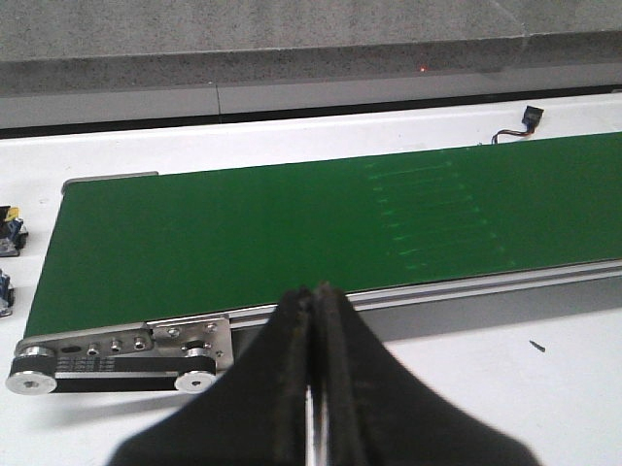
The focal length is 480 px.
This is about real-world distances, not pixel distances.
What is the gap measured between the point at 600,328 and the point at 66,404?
0.42 m

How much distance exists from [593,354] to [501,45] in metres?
0.37

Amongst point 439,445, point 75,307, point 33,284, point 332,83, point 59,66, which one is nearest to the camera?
point 439,445

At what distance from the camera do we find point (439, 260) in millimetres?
353

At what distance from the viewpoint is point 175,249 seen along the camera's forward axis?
35.7 centimetres

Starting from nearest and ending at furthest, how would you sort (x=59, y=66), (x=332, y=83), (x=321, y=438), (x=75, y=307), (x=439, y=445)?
(x=439, y=445) < (x=321, y=438) < (x=75, y=307) < (x=59, y=66) < (x=332, y=83)

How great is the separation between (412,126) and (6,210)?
1.457ft

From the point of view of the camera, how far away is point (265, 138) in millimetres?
573

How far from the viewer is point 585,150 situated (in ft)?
1.48

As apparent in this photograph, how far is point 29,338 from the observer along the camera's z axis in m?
0.30

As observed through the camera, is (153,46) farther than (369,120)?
No

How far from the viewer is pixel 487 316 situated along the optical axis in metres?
0.40

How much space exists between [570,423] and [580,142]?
0.849ft

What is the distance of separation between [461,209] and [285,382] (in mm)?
348

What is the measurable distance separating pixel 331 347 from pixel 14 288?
1.374 ft

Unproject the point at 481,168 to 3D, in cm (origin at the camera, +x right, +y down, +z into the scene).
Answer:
(15.2, -3.9, 43.0)

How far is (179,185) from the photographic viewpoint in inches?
15.98

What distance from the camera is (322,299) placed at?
10.3cm

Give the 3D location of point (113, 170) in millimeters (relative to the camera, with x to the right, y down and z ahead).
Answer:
(-216, -45, 521)

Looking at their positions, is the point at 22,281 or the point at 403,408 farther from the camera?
the point at 22,281

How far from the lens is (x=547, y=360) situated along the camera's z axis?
0.37 metres

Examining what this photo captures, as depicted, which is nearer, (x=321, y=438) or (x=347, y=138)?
(x=321, y=438)

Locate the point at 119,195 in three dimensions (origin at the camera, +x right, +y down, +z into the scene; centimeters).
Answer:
(-15.9, -1.3, 39.5)
